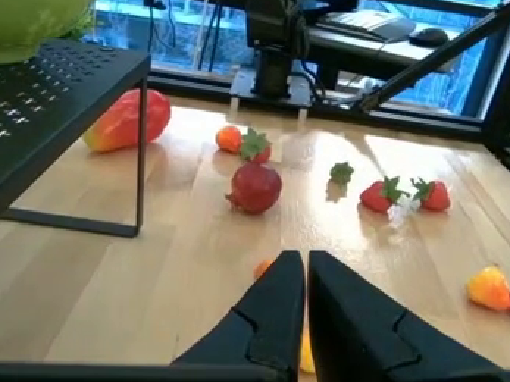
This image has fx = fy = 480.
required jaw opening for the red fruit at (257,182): 4.6 centimeters
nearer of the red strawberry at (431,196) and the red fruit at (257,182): the red fruit
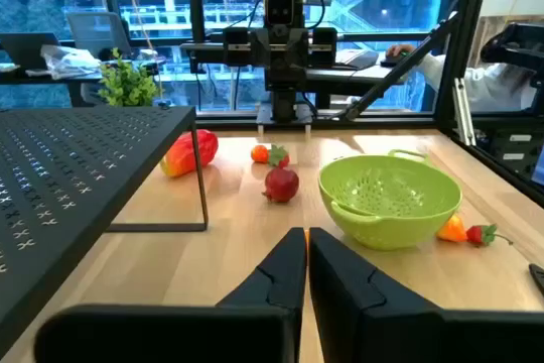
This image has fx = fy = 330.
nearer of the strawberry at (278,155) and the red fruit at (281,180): the red fruit
